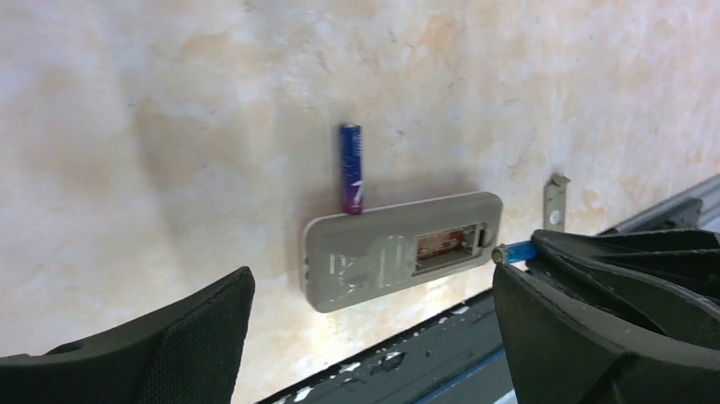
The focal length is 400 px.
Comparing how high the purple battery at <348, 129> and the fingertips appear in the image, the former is higher.
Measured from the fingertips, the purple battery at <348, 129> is 7.5 cm away.
